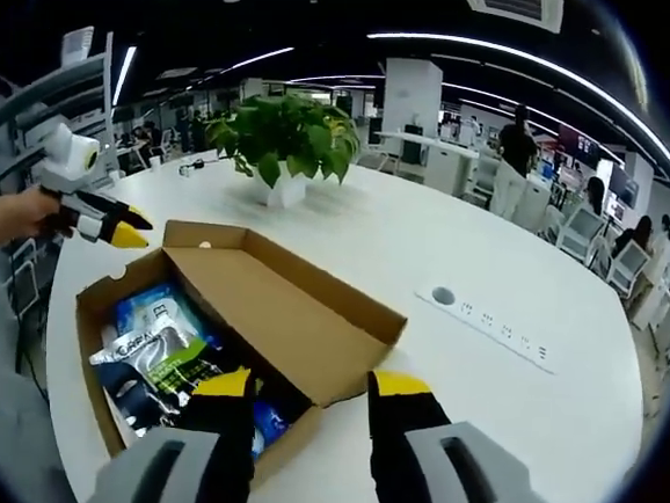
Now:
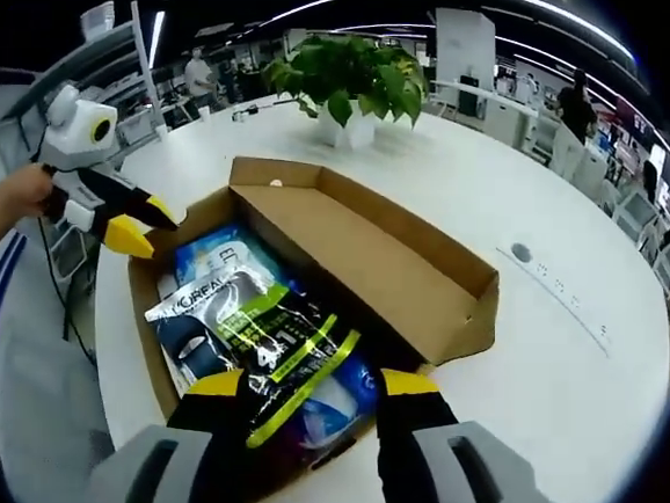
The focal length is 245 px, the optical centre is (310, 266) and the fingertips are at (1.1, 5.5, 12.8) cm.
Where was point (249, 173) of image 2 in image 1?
[180, 235]
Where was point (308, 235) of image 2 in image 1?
[224, 297]
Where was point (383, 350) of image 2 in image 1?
[280, 395]
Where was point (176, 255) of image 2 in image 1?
[117, 309]
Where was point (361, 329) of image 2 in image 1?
[263, 379]
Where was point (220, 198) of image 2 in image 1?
[155, 259]
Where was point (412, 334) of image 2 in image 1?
[303, 383]
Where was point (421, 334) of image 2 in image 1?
[312, 382]
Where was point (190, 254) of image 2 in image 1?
[129, 308]
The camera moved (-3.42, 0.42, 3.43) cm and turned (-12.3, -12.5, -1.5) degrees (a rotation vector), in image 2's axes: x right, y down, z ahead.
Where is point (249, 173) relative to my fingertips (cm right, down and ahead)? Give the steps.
In image 1: (180, 235)
Lens distortion: too large to triangulate
Estimated depth ≈ 29.9 cm
Right of the camera ≈ -8.0 cm
Down from the camera ≈ -12.2 cm
Offset = (right, down, depth) - fingertips = (-8.0, -12.2, 29.9) - (1.1, 5.5, 12.8) = (-9.1, -17.7, 17.1) cm
Between the fingers? no
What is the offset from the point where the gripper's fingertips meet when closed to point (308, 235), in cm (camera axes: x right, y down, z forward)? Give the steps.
In image 1: (224, 297)
Lens distortion: too large to triangulate
Estimated depth ≈ 22.2 cm
Right of the camera = (x - centre x) * depth / focal length = (308 - 310) * 22.2 / 245 = -0.2 cm
Down from the camera = (y - centre y) * depth / focal length = (235 - 266) * 22.2 / 245 = -2.8 cm
Offset = (right, down, depth) - fingertips = (-0.2, -2.8, 22.2) - (1.1, 5.5, 12.8) = (-1.3, -8.3, 9.4) cm
Between the fingers? no
